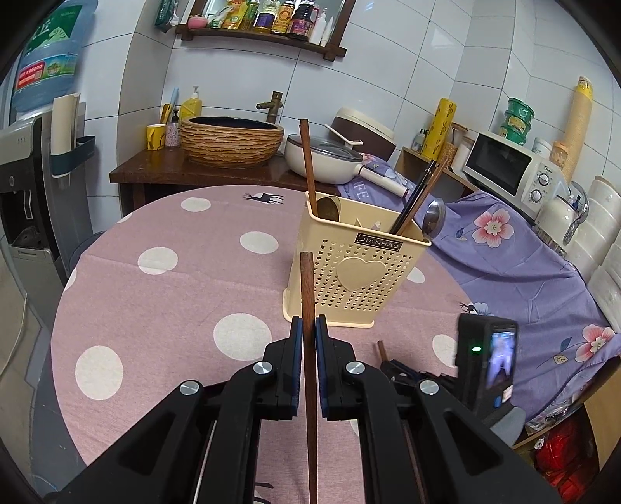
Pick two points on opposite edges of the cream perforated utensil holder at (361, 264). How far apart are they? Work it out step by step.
Actual size ≈ 16.6 cm
Edges: (343, 326), (371, 205)
Size in the image = √((371 − 343)² + (326 − 205)²) = 124 px
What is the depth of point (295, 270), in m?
0.272
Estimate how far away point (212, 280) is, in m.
0.325
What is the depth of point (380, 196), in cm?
78.0
